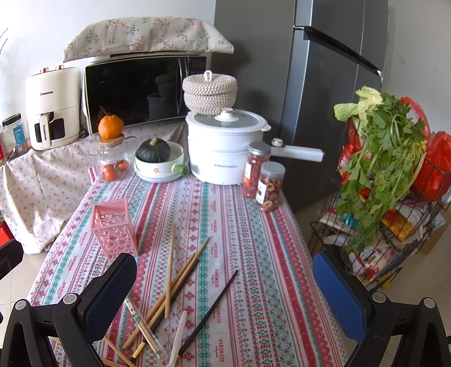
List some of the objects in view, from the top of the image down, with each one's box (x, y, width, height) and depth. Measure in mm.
1. black microwave oven: [82, 53, 125, 83], 625 mm
2. white woven basket: [182, 70, 56, 45], 539 mm
3. orange fruit: [98, 111, 26, 28], 530 mm
4. glass jar: [98, 134, 38, 47], 598 mm
5. dark green pumpkin: [136, 137, 35, 26], 577 mm
6. glass jar: [242, 141, 29, 57], 508 mm
7. white bowl: [135, 141, 50, 36], 624 mm
8. glass jar: [256, 161, 29, 51], 492 mm
9. pink plastic basket: [90, 198, 48, 63], 320 mm
10. wooden chopstick: [132, 237, 79, 124], 274 mm
11. wooden chopstick: [123, 253, 73, 97], 286 mm

